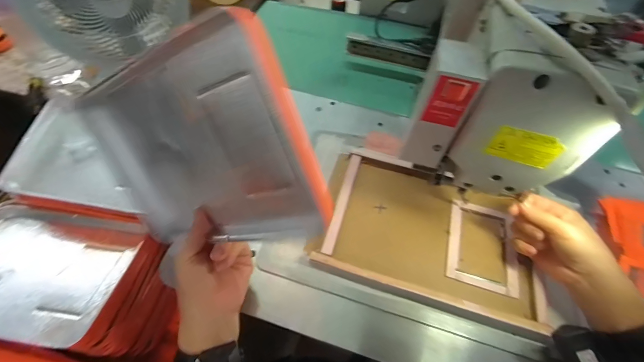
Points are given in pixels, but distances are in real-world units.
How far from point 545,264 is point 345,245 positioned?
24.2 cm

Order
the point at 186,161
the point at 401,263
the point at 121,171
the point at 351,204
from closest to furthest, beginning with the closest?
1. the point at 186,161
2. the point at 121,171
3. the point at 401,263
4. the point at 351,204

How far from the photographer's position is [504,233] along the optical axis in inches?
17.36

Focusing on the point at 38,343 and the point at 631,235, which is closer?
the point at 38,343

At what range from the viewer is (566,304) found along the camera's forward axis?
1.250ft

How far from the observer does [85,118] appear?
0.337 m

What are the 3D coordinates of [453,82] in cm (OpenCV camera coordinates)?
(11.5, -8.6, 27.3)

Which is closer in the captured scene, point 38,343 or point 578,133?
point 578,133

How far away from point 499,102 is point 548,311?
0.282 metres

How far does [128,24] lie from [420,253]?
2.117 ft

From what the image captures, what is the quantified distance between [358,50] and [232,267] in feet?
1.583

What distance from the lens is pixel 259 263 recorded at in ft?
1.349

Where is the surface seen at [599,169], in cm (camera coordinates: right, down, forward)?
(43.9, -1.9, 49.5)

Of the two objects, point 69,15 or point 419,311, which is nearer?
point 419,311

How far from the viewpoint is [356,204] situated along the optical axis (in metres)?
0.458

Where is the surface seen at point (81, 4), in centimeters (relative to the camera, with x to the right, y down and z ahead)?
(-34.6, -25.3, 44.9)

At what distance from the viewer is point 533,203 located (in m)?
0.388

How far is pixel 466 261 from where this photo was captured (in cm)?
41.8

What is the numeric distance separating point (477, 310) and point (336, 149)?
0.296m

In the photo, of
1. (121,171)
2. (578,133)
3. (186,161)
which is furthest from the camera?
(121,171)

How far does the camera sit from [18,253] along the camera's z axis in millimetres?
494

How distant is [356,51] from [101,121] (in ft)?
1.514

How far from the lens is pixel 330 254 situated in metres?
0.407
